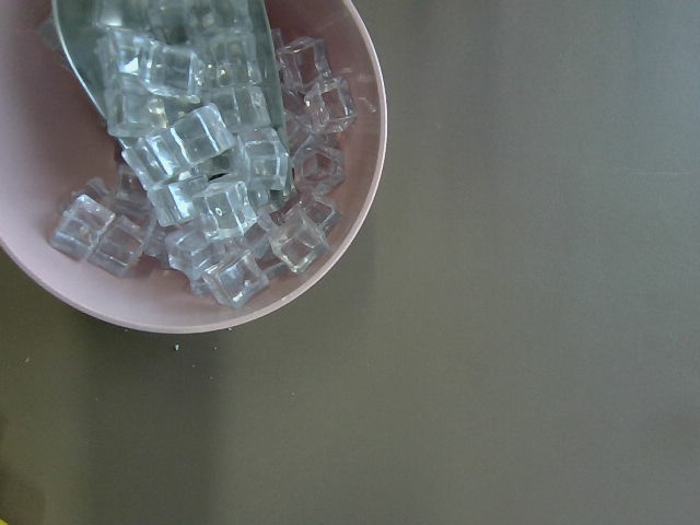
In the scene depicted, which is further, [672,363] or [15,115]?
[672,363]

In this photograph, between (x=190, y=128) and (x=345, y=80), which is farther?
(x=345, y=80)

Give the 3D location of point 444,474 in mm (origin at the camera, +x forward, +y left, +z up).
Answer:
(356, -66, -150)

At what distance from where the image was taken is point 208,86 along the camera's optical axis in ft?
0.798

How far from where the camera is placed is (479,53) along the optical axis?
0.333 m

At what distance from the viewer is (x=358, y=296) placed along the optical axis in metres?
0.343

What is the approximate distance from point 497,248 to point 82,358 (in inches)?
11.36

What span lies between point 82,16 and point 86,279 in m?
0.127

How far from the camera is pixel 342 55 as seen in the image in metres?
0.266

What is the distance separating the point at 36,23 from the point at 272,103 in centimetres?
12.6

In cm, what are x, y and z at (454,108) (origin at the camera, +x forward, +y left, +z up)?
(33.5, -6.8, 10.1)

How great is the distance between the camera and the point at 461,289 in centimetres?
34.6

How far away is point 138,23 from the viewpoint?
24.3 centimetres

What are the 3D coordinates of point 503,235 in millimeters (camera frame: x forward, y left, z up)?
(344, -104, 17)

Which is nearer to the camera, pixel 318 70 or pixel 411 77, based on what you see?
pixel 318 70

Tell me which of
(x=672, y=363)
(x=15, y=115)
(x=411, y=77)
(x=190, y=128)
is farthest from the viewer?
(x=672, y=363)

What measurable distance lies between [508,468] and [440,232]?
0.574 feet

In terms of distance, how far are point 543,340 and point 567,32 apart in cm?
20.8

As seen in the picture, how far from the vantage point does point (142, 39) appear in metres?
0.239

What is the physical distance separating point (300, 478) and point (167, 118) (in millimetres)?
251

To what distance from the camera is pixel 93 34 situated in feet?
0.791

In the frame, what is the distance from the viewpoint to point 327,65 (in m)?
0.284

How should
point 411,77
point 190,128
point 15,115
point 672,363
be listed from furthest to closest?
point 672,363 → point 411,77 → point 15,115 → point 190,128
